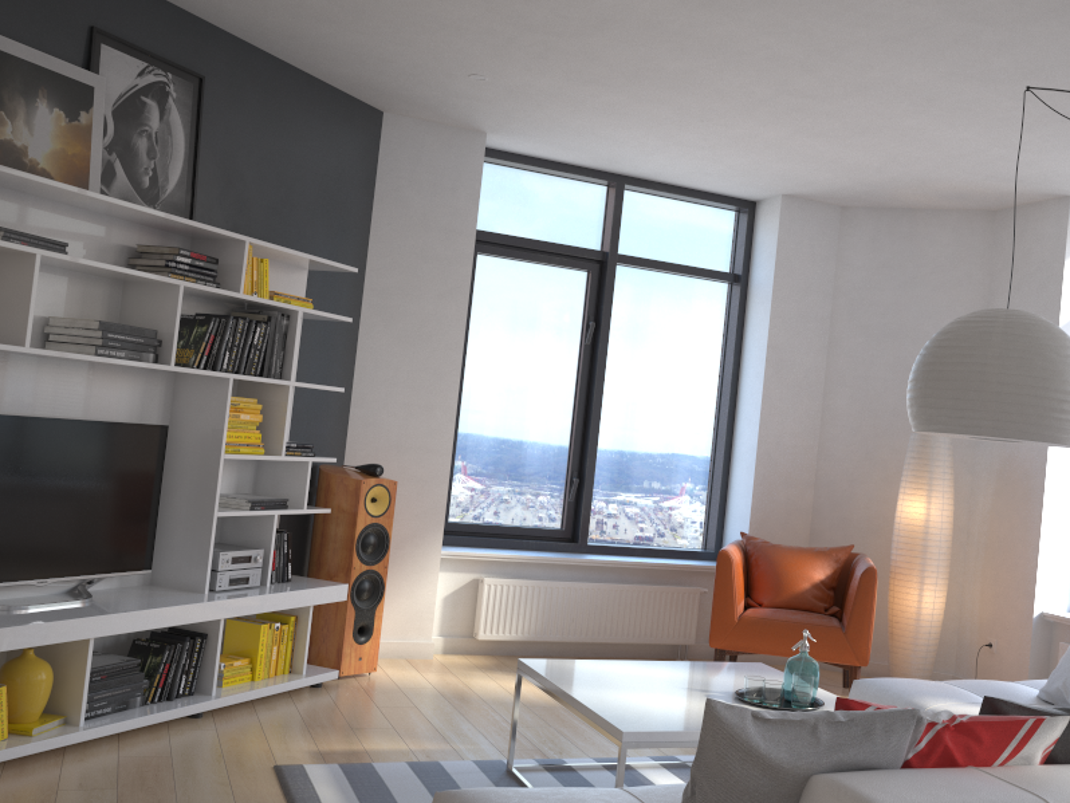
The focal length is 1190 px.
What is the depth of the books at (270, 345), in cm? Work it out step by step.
Edge pixels: (261, 311), (261, 376)
Physical span ~ 30.0 cm
Apparent span = 376 - 311 = 65 px
Distance from the camera = focal length * physical span / apparent span = 1190 * 30.0 / 65 = 549.2 cm
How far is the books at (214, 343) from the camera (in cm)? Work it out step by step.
Edge pixels: (215, 315), (209, 369)
Physical span ~ 24.0 cm
Apparent span = sqrt((215 - 209)**2 + (369 - 315)**2) = 54 px
Distance from the camera = focal length * physical span / apparent span = 1190 * 24.0 / 54 = 528.9 cm
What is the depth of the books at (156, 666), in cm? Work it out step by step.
Edge pixels: (148, 637), (158, 701)
Physical span ~ 26.5 cm
Apparent span = sqrt((158 - 148)**2 + (701 - 637)**2) = 65 px
Distance from the camera = focal length * physical span / apparent span = 1190 * 26.5 / 65 = 485.2 cm
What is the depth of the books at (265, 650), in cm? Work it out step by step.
Edge pixels: (256, 617), (261, 679)
Physical span ~ 29.0 cm
Apparent span = sqrt((261 - 256)**2 + (679 - 617)**2) = 62 px
Distance from the camera = focal length * physical span / apparent span = 1190 * 29.0 / 62 = 556.6 cm
